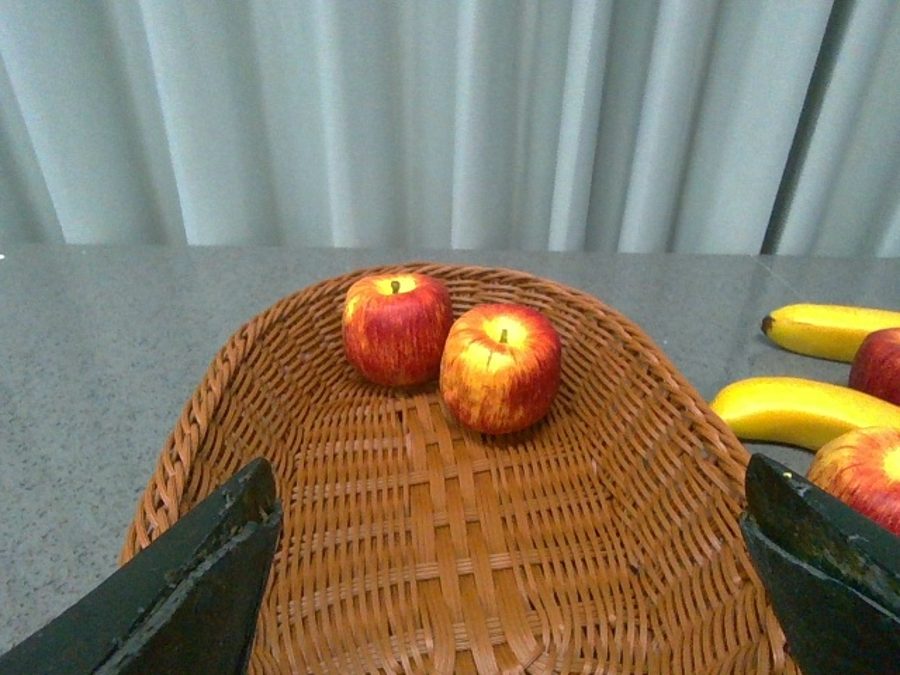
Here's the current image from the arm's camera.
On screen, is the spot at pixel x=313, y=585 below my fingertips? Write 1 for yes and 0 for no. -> 1.
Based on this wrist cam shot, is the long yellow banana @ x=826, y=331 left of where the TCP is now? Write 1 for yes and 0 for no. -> 0
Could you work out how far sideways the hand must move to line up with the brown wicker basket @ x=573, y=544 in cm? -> It's 4.9 centimeters to the right.
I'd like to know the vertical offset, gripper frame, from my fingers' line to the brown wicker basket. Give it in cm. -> Shift 14.1 centimeters down to line up.
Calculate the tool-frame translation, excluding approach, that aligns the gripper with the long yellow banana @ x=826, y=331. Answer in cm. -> You'd move 27.4 centimeters to the right and 13.0 centimeters down.
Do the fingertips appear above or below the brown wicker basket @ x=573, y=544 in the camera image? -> In the camera image, the fingertips are above the brown wicker basket @ x=573, y=544.
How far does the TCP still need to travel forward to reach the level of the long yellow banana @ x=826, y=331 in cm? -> It's 28.9 centimeters.
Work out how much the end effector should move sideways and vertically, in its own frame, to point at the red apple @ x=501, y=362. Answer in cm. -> The sideways and vertical offset from the gripper's axis to the red apple @ x=501, y=362 is 1.8 centimeters to the right and 8.1 centimeters down.
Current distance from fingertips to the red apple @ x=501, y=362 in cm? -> 18.7 centimeters, roughly.
